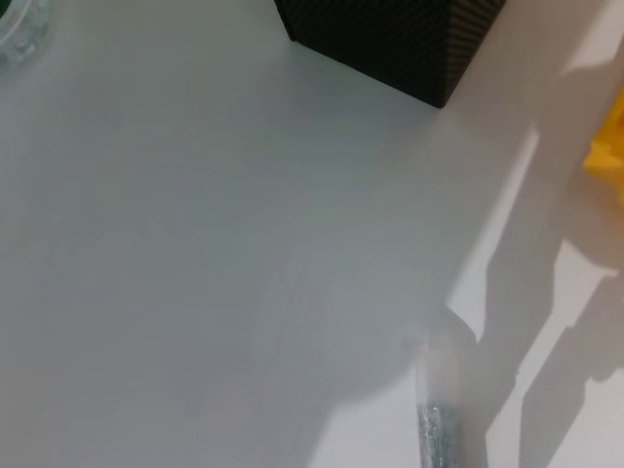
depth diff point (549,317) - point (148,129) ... -4.3 centimetres.
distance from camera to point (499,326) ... 20.5 centimetres.
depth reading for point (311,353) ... 21.4 centimetres.
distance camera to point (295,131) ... 23.5 centimetres.
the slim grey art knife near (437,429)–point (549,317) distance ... 5.4 centimetres.
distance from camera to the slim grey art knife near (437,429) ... 20.0 centimetres.
